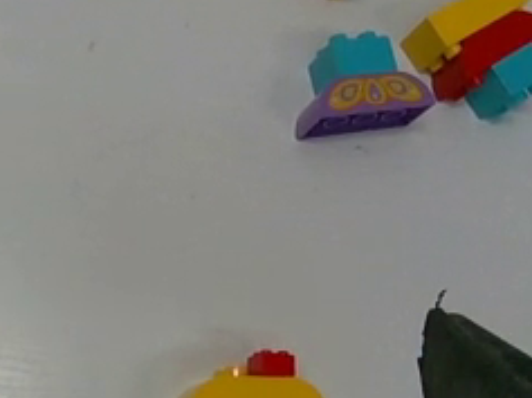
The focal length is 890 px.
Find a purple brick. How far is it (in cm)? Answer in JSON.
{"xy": [389, 100], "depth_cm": 42.1}
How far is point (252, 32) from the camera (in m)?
0.448
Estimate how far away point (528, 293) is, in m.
0.452
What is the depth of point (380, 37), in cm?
43.2
